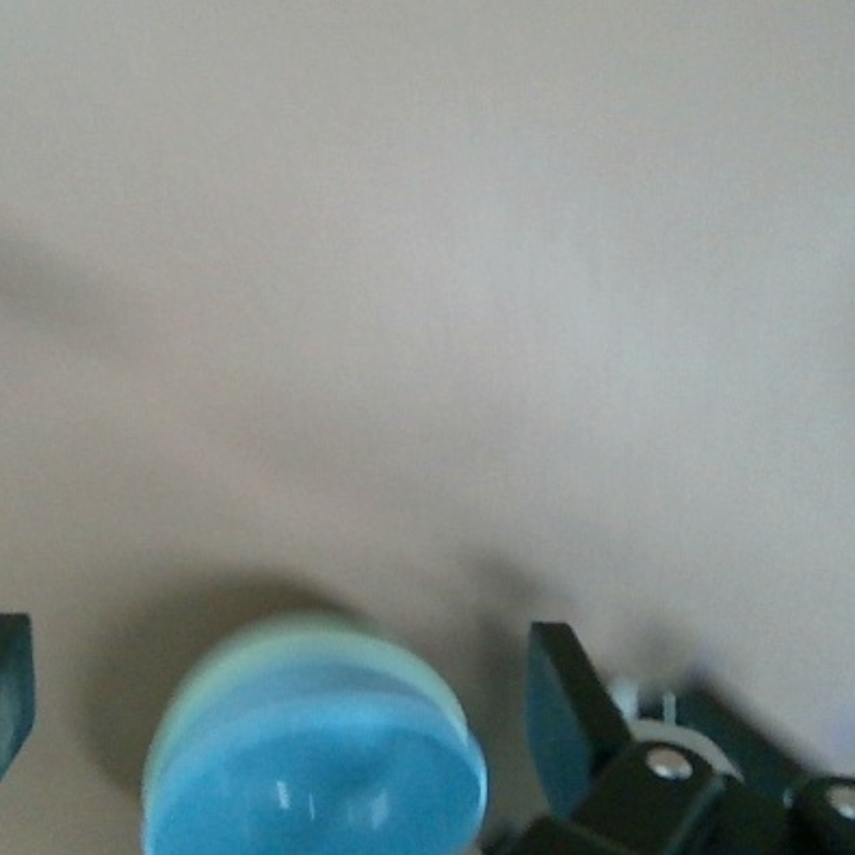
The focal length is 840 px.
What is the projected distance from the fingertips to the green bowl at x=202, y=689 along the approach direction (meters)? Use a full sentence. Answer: The fingertips would come level with the green bowl at x=202, y=689 after a forward move of 0.135 meters.
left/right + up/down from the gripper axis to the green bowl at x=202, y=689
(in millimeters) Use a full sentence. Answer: To center the green bowl at x=202, y=689 on the tool axis, the gripper moves 38 millimeters to the left and 74 millimeters down.
